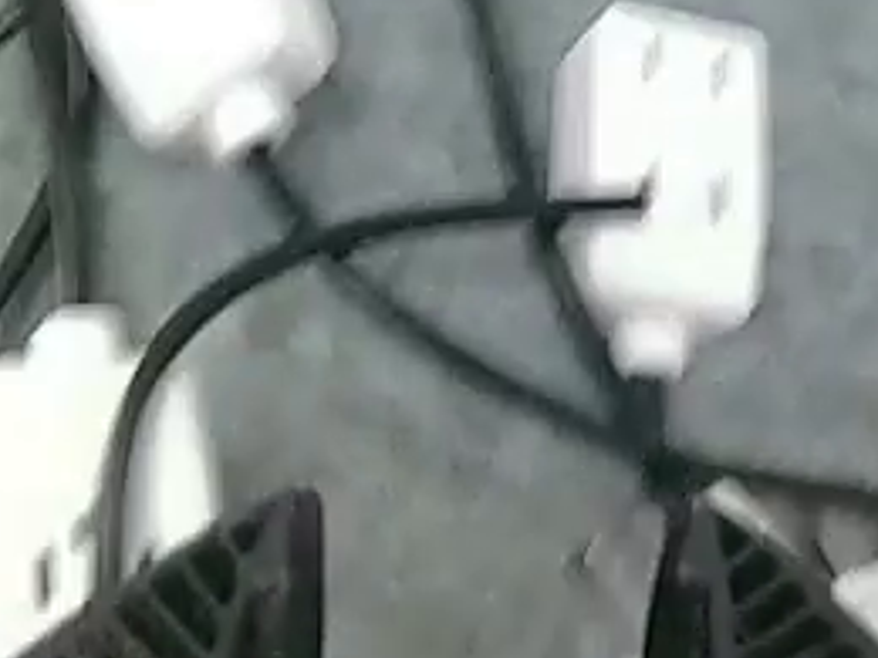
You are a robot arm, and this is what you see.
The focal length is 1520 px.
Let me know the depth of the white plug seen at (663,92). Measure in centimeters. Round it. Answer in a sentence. From where the picture was taken, the white plug seen at (663,92) is about 24 centimeters away.
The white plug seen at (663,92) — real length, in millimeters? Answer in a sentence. The estimate for the length of the white plug seen at (663,92) is 60 millimeters.
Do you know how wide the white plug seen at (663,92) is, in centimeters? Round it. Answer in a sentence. Side to side, the width of the white plug seen at (663,92) is about 3 centimeters.
